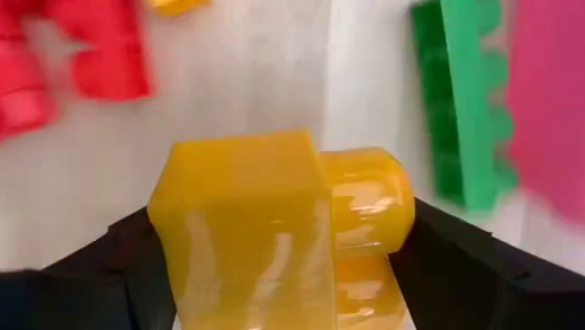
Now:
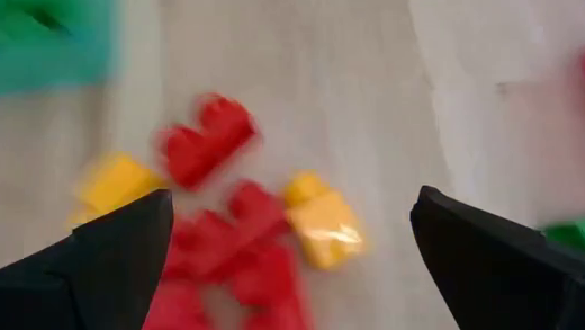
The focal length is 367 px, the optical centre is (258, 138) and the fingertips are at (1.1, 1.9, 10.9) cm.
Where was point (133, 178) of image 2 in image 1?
out of view
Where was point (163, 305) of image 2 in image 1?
out of view
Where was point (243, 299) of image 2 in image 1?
[61, 28]
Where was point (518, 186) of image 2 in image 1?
out of view
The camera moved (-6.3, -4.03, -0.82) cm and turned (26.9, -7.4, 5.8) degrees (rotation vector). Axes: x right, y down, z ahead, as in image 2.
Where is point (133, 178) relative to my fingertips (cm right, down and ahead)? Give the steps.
Match in image 1: out of view, so can't triangulate
Depth: about 22.4 cm
Right of the camera = (x - centre x) * depth / focal length = (133 - 258) * 22.4 / 367 = -7.6 cm
Down from the camera = (y - centre y) * depth / focal length = (178 - 138) * 22.4 / 367 = 2.4 cm
Offset = (right, down, depth) - fingertips = (-7.6, 2.4, 22.4) - (1.1, 1.9, 10.9) = (-8.7, 0.5, 11.5) cm
Between the fingers? no
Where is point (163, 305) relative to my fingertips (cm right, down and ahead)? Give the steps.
Match in image 1: out of view, so can't triangulate
Depth: about 20.2 cm
Right of the camera = (x - centre x) * depth / focal length = (163 - 258) * 20.2 / 367 = -5.2 cm
Down from the camera = (y - centre y) * depth / focal length = (305 - 138) * 20.2 / 367 = 9.2 cm
Offset = (right, down, depth) - fingertips = (-5.2, 9.2, 20.2) - (1.1, 1.9, 10.9) = (-6.3, 7.3, 9.3) cm
Between the fingers? no
